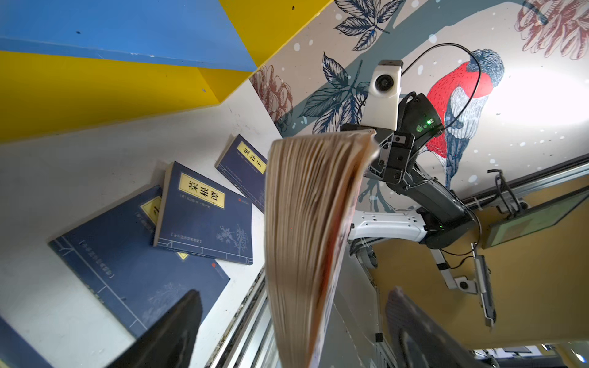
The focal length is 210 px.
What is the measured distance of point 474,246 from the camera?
581 millimetres

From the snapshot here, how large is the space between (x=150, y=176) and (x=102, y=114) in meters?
0.099

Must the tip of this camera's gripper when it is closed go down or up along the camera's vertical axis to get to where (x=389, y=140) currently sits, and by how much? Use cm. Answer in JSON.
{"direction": "up", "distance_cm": 9.9}

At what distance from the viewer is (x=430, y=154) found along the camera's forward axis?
70.7 centimetres

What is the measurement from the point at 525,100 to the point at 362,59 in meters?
0.469

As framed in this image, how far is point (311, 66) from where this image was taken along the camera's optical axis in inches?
28.77

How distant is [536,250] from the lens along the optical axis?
76.6 cm

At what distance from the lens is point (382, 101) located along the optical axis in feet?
0.900

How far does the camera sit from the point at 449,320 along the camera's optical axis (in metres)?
0.973

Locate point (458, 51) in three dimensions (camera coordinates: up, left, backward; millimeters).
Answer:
(340, -469, -588)

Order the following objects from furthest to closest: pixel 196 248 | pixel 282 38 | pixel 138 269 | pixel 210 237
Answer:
1. pixel 282 38
2. pixel 210 237
3. pixel 196 248
4. pixel 138 269

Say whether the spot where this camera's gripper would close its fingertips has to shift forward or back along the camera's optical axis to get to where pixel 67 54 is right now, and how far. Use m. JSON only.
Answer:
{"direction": "forward", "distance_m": 0.074}

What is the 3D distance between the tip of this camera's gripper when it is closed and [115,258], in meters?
0.256

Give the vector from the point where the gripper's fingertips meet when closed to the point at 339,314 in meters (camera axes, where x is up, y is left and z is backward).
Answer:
(-0.320, -0.136, -0.513)

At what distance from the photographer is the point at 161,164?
348 mm

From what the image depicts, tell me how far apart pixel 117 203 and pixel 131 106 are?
154 mm

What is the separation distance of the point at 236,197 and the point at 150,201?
16.4cm

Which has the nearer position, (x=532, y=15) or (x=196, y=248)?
(x=196, y=248)

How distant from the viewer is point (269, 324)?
0.398 m

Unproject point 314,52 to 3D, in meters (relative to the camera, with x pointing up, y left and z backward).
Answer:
(0.408, -0.074, -0.711)

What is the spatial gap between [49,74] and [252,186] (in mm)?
353

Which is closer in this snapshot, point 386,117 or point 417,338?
point 417,338

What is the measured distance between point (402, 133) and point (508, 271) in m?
0.967

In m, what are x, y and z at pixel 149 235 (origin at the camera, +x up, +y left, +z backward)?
(-0.071, 0.195, -0.279)

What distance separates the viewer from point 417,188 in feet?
1.401

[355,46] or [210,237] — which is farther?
[355,46]

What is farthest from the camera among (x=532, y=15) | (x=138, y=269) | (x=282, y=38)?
(x=532, y=15)
